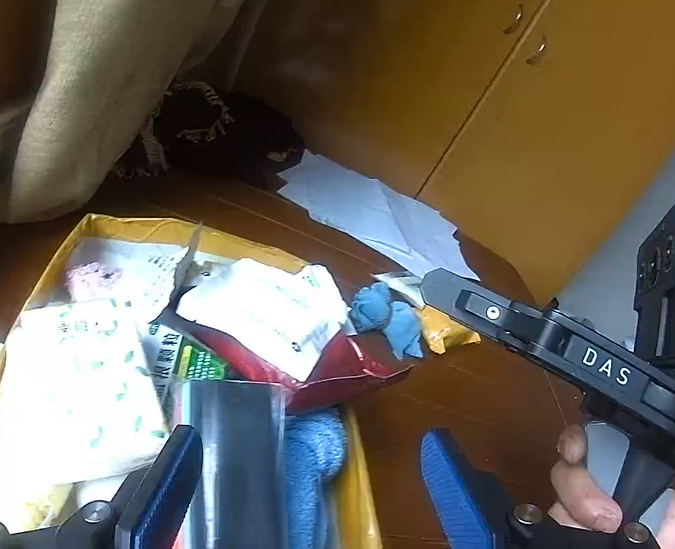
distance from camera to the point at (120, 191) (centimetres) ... 35
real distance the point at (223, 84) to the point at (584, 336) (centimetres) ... 66
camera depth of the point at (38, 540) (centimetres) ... 5
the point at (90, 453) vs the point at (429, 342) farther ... point at (429, 342)
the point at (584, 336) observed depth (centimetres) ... 13
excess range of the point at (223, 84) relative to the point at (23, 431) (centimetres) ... 50
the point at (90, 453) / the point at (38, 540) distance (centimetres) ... 6
